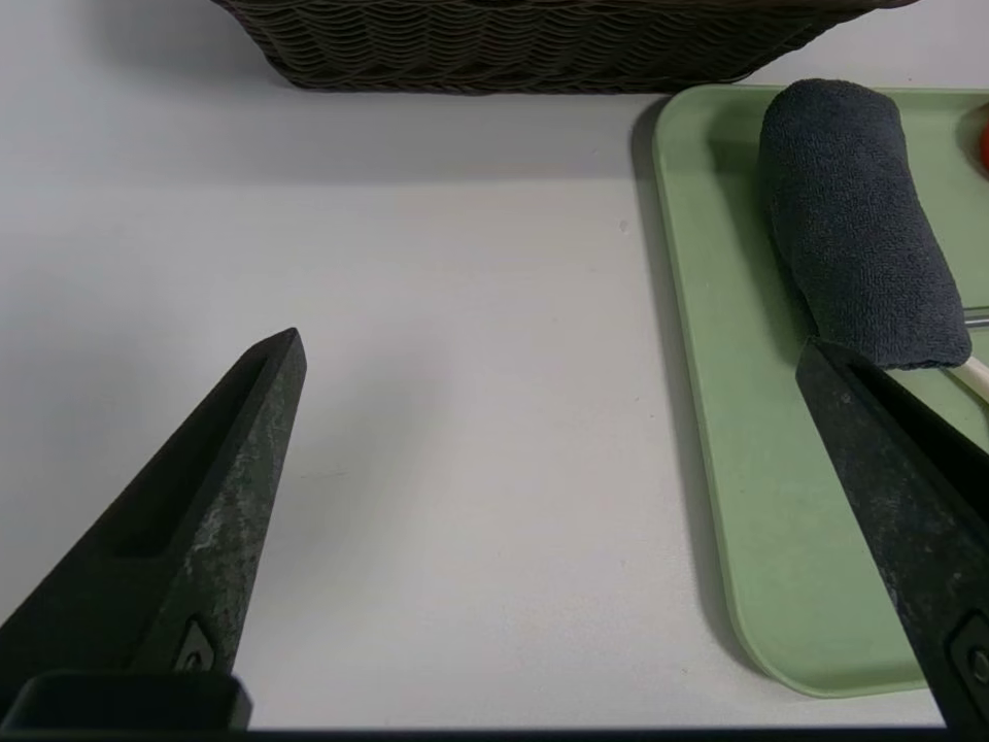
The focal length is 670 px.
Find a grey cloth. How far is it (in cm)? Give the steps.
Pixel: (849, 225)
Endpoints: (803, 81), (899, 368)
Apparent size = sqrt((899 - 803)^2 + (368 - 81)^2) = 303 px
True size ≈ 12.9 cm
Depth = focal length * true size / apparent size = 670 * 12.9 / 303 = 28.5 cm
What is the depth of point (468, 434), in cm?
26.7
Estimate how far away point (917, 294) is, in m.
0.254
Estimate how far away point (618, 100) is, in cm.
32.6
